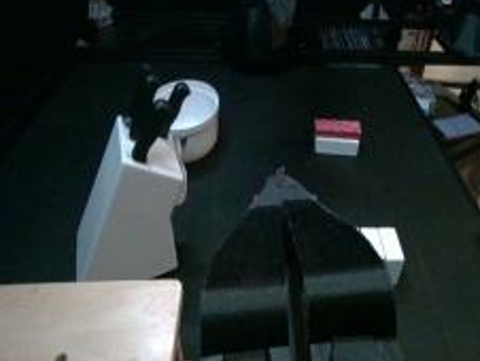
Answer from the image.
Please estimate the real-world length of the salmon sushi, taking its longest visible dimension. [centimetres] Leave out the unit.
7.0
